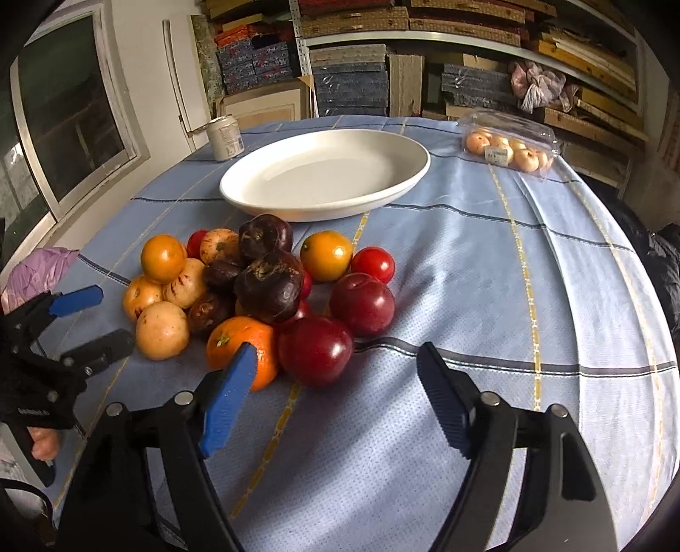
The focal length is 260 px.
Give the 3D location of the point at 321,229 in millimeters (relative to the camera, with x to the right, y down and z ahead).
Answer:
(-14, -48, 247)

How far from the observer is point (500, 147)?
0.310 metres

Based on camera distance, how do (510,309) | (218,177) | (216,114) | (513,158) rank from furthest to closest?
(216,114) > (218,177) > (513,158) > (510,309)

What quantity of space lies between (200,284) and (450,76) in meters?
1.336

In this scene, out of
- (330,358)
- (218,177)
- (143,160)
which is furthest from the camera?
(143,160)

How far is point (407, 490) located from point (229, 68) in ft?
6.318

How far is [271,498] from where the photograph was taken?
98 millimetres

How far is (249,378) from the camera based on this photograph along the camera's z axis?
0.097 m

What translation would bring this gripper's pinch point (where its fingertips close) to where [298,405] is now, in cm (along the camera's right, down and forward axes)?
(-2.3, 3.7, 1.0)

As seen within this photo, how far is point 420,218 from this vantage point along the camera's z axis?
0.795ft

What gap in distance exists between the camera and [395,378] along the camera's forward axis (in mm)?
140

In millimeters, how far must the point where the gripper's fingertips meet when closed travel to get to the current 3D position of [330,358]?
5

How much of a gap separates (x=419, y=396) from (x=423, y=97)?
1.402 m

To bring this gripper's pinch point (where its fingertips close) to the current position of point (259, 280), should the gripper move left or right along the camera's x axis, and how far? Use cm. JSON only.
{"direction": "left", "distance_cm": 4.5}

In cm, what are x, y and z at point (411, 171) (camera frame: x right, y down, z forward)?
(8.7, -12.4, 27.2)

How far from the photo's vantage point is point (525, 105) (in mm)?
725

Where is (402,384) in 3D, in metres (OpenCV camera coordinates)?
(0.038, 0.060, 0.137)

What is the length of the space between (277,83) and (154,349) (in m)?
1.487

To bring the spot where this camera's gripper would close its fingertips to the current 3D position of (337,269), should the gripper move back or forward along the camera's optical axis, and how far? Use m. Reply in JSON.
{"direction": "forward", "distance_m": 0.052}

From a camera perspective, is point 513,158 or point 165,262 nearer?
point 165,262

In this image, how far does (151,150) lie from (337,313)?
151.6cm

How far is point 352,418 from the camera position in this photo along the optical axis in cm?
12.9

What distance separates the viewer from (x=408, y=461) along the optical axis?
10.8 cm

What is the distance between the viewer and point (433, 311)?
0.556ft

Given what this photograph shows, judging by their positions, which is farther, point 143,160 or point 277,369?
point 143,160

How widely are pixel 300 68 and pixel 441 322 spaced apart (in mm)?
1524
